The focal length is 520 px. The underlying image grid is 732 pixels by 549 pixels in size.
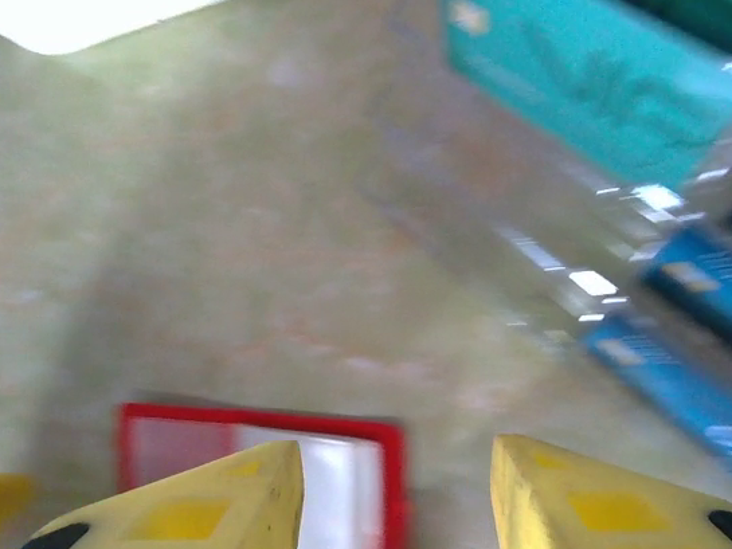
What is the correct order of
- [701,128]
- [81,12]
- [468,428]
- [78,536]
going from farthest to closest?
[81,12] > [468,428] > [701,128] > [78,536]

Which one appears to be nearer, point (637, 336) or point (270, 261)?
point (637, 336)

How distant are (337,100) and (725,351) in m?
0.188

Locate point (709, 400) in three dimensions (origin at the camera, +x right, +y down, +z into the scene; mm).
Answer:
(100, 37, 148)

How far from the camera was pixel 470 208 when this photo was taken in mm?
217

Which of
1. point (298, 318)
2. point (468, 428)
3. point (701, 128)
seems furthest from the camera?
point (298, 318)

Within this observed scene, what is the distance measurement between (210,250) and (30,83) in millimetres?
197

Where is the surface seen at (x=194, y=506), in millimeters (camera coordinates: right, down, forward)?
(-24, 32, 74)

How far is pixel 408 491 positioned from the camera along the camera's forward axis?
0.721 ft

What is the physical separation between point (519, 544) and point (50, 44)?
0.379 metres

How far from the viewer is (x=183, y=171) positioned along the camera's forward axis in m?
0.286

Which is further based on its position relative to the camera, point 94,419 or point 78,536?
point 94,419

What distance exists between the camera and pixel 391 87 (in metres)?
0.236

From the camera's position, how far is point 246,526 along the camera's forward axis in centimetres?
6.5

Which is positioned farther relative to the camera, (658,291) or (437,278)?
(437,278)

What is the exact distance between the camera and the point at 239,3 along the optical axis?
0.910ft

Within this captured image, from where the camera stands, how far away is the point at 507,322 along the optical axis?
0.207 m

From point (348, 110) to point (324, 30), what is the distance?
0.149 ft

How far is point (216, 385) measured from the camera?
266 millimetres

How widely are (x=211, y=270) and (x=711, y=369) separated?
22.1 cm

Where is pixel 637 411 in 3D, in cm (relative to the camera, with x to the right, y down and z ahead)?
(9.8, 4.9, 18.5)

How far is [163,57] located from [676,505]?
32.0cm

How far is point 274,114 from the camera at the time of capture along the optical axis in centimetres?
26.3
